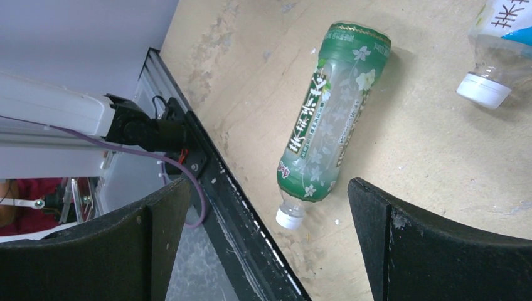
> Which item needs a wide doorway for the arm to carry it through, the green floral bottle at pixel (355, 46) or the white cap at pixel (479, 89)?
the green floral bottle
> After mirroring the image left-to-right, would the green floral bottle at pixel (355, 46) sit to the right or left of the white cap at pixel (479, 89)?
right
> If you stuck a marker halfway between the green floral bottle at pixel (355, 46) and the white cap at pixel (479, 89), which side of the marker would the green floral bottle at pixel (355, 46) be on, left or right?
left
